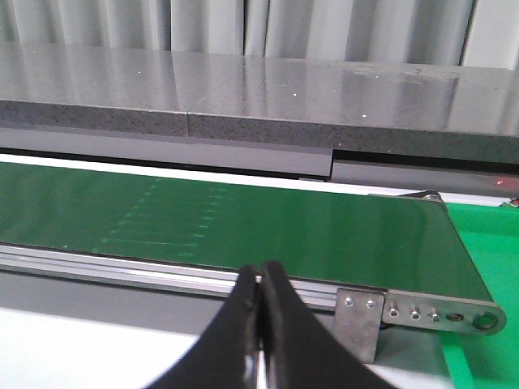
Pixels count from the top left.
[request] What vertical offset, in the gripper frame, lies between the metal bracket located at (359, 307) and the gripper's approach axis? Answer in millimeters. No need to be exact. Answer in JSON. Use signs: + is down.
[reply] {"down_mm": 117}
[request] Tool tip moves 340 mm along its heading. Still short of the metal bracket located at (359, 307) afterwards? Answer in JSON.
[reply] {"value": false}
[request] is the metal bracket located at (359, 307) left of the jaws
Answer in JSON.
[reply] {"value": false}
